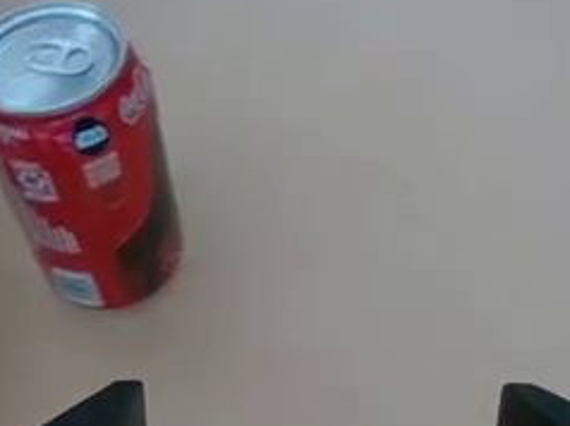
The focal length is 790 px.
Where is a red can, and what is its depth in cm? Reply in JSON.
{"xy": [77, 156], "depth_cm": 25.4}
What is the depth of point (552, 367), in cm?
31.9
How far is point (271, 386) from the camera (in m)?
0.317
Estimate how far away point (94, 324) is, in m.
0.337
